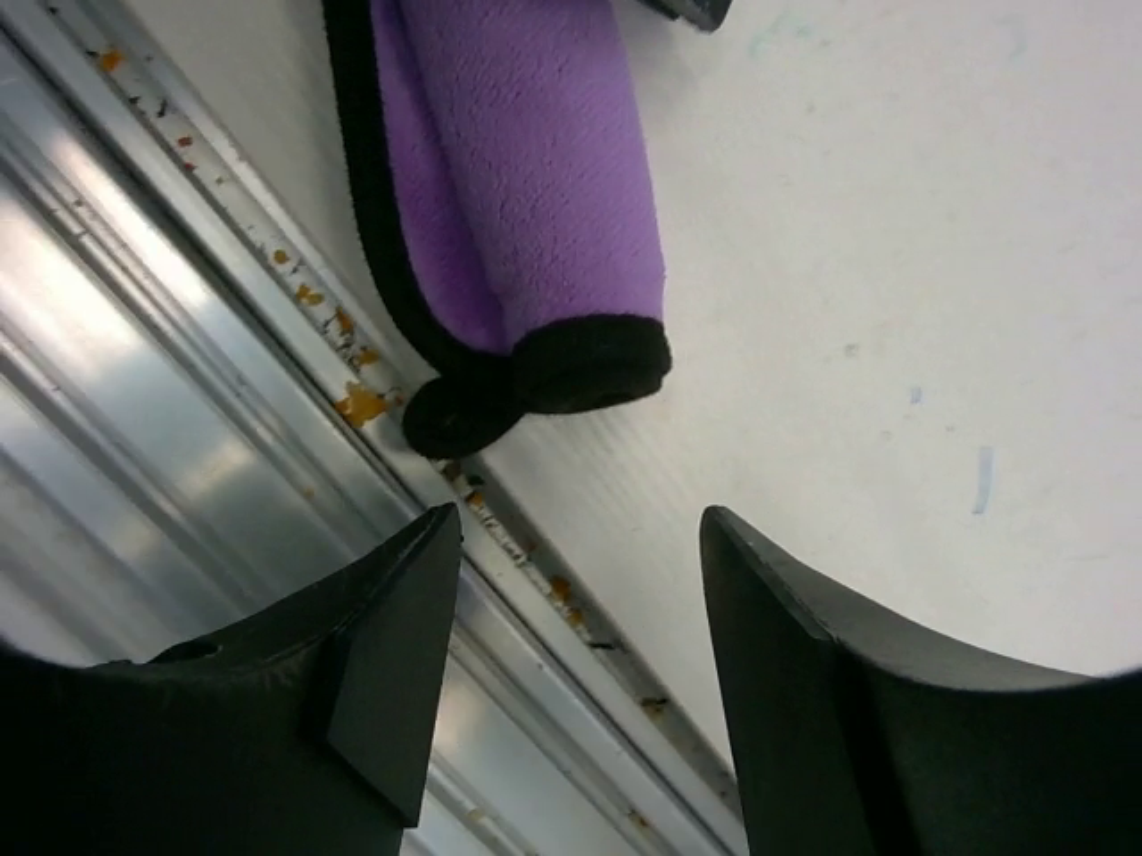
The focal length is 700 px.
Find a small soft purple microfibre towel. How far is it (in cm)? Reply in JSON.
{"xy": [532, 188], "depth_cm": 14.9}
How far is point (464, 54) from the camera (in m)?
0.146
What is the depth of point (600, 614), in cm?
21.1
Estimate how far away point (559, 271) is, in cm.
15.0
